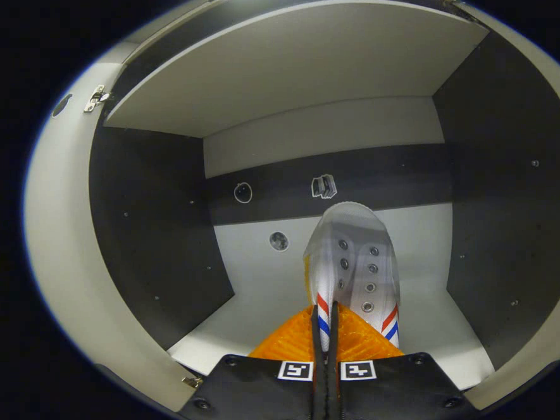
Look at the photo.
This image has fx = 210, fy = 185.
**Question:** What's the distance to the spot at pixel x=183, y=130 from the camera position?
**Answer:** Its depth is about 351 millimeters.

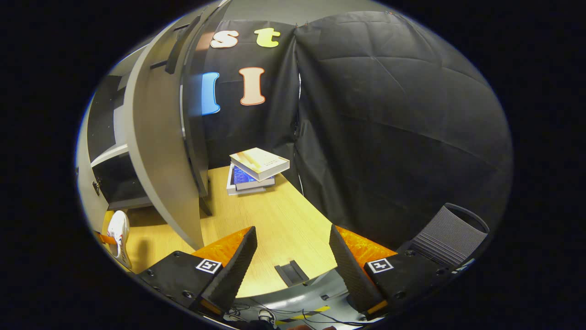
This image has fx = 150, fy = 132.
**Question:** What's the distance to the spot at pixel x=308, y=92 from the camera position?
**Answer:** Its depth is about 765 millimeters.

